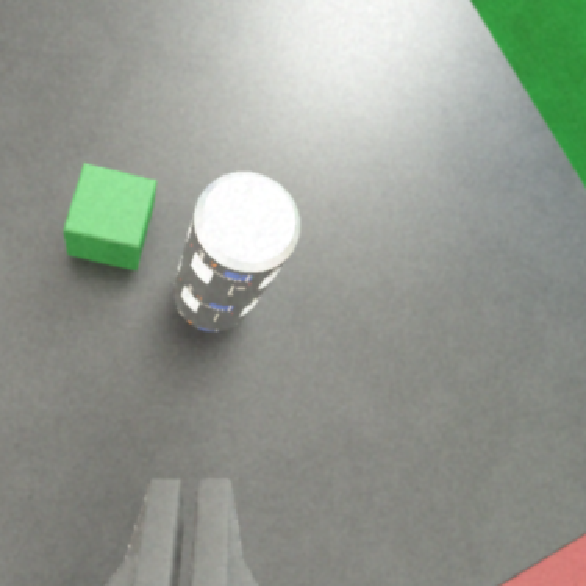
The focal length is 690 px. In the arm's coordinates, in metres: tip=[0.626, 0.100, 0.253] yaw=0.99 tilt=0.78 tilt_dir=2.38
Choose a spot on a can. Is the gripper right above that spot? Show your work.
Can: pixel (233, 249)
Spot straight below the gripper: (138, 502)
Gap right in the image ≈ 0.035 m
Gap up in the image ≈ 0.111 m
Image right, in the arm's axes = (cos(yaw), sin(yaw)) = (cos(0.99), sin(0.99)) = (0.549, 0.836)
Image up, in the arm's axes = (-sin(yaw), cos(yaw)) = (-0.836, 0.549)
Move = gap right × image right + gap up × image up = 0.035 × (0.549, 0.836) + 0.111 × (-0.836, 0.549) = (-0.074, 0.090) m
Goal = tip + move = (0.626, 0.100) + (-0.074, 0.090) = (0.552, 0.190) m
Distance to move = √((-0.074)² + 0.090²) = 0.117 m
Lined up (within 0.02 m)? 0.117 ≥ 0.02, so no
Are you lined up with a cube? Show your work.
Cube: pixel (110, 216)
Spot straight below the gripper: (138, 502)
Gap right in the image ≈ -0.026 m
Gap up in the image ≈ 0.160 m
Image right, in the arm's axes = (cos(yaw), sin(yaw)) = (cos(0.99), sin(0.99)) = (0.549, 0.836)
Image up, in the arm's axes = (-sin(yaw), cos(yaw)) = (-0.836, 0.549)
Move = gap right × image right + gap up × image up = -0.026 × (0.549, 0.836) + 0.160 × (-0.836, 0.549) = (-0.148, 0.066) m
Goal = tip + move = (0.626, 0.100) + (-0.148, 0.066) = (0.478, 0.166) m
Distance to move = √((-0.148)² + 0.066²) = 0.162 m
Lined up (within 0.02 m)? 0.162 ≥ 0.02, so no
